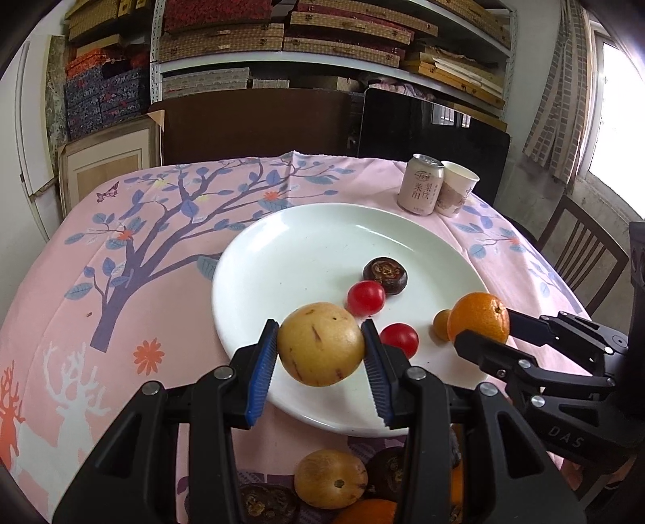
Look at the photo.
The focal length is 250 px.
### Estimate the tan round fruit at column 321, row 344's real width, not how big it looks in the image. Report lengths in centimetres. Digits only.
3.8

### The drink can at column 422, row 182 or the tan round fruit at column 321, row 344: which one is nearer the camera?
tan round fruit

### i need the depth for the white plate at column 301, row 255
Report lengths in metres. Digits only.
0.256

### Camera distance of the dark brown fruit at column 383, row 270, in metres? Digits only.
0.223

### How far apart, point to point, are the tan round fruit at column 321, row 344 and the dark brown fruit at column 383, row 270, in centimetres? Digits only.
14.2

